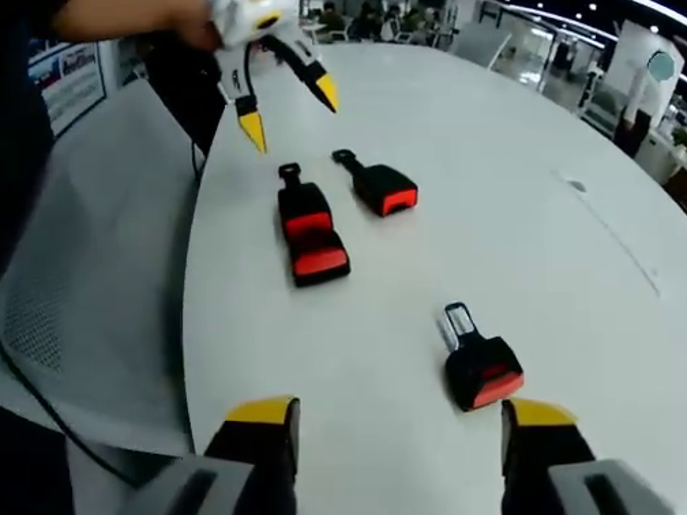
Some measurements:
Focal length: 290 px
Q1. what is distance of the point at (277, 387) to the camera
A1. About 194 millimetres.

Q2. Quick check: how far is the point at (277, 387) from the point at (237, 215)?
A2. About 204 millimetres.

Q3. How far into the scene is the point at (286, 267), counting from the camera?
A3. About 267 millimetres.

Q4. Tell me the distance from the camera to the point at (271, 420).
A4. About 89 millimetres.

